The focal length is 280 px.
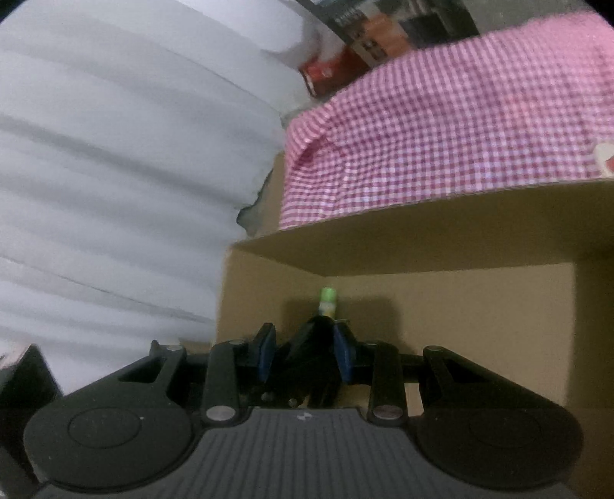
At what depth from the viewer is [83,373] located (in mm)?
754

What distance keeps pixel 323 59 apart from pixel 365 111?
0.930 meters

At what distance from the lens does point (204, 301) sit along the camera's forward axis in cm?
109.6

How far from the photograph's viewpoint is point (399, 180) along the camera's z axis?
0.248 metres

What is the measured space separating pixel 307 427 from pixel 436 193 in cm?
22.1

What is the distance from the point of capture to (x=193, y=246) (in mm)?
1110

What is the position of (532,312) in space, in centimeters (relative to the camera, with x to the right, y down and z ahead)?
(15.7, 3.6, 14.8)

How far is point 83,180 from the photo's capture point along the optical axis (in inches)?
29.89

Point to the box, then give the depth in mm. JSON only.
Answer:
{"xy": [441, 238], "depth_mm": 142}

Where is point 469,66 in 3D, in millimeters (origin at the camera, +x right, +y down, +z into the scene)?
(149, -175, 180)

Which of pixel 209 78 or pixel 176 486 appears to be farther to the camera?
pixel 209 78

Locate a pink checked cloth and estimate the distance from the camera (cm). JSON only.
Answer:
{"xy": [461, 115], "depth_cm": 20.3}

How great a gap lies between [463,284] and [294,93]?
1.285 metres

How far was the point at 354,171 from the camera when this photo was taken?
0.288 meters

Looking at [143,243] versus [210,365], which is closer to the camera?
[210,365]

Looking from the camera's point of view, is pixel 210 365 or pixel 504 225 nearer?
pixel 210 365

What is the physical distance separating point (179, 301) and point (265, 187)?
628mm

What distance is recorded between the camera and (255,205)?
4.193 feet

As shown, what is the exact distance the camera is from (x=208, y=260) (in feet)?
3.811
